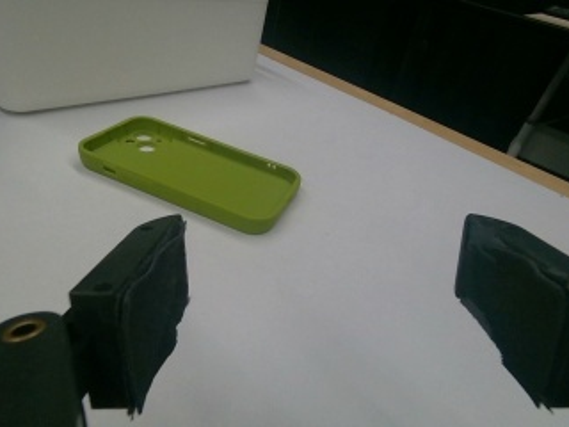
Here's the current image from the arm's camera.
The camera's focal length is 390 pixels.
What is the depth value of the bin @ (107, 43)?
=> 0.324m
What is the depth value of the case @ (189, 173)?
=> 0.286m
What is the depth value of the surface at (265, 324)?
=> 0.195m
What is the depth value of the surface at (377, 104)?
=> 0.547m
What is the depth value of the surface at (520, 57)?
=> 1.697m
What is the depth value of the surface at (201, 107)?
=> 0.388m
